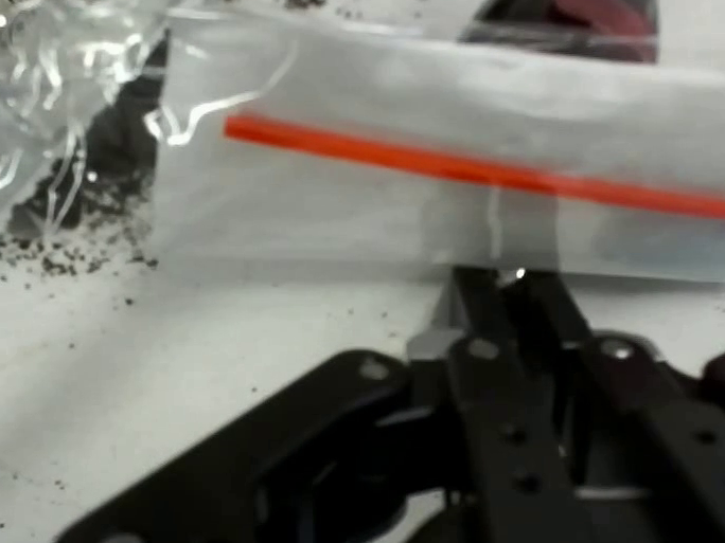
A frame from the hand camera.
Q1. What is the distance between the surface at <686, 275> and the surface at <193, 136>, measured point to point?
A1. 4.1 inches

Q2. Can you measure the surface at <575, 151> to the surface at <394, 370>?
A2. 2.0 inches

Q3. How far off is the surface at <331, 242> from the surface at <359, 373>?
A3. 1.6 inches

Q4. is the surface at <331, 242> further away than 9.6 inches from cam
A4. no

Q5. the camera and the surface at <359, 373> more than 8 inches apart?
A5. no

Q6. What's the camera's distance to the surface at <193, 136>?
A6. 5.5 inches

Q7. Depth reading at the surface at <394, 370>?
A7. 4.8 inches

